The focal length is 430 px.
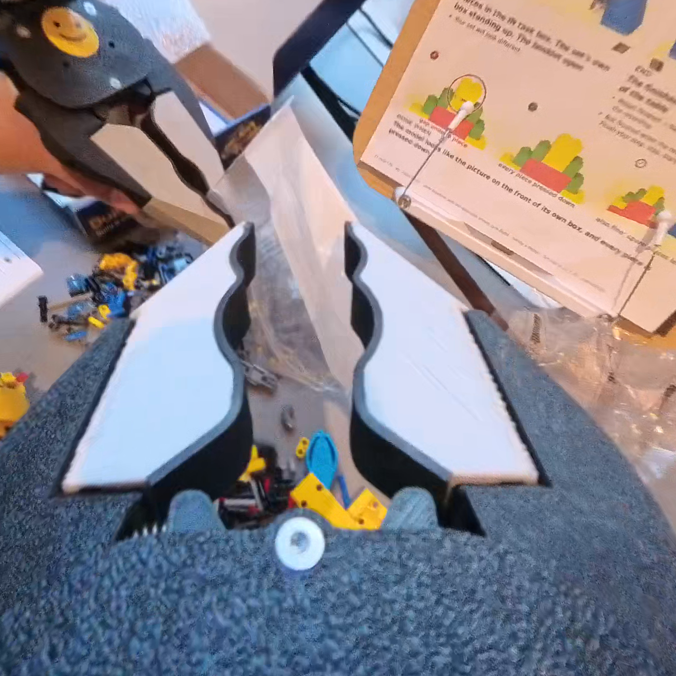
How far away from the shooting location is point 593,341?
338mm

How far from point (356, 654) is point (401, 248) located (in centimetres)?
42.6

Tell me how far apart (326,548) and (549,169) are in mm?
364

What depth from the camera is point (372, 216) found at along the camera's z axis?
1.495ft

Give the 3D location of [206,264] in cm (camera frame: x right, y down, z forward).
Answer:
(-3.5, -2.0, 10.8)

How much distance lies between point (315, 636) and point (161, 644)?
16mm

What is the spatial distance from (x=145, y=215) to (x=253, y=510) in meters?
0.231

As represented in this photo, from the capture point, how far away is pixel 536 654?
5.1cm

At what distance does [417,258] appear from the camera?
0.448m

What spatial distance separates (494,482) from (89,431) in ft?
0.208

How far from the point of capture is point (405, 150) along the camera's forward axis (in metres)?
0.363

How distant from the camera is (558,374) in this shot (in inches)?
12.92

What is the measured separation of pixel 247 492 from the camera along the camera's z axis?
0.347 meters

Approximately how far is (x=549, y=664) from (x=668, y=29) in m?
0.374

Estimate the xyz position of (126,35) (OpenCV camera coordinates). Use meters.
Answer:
(-0.115, -0.166, 0.200)

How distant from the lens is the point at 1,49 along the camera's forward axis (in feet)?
0.526

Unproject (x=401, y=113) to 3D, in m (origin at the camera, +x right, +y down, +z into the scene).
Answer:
(0.056, -0.199, 0.350)

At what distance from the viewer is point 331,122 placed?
0.490 meters
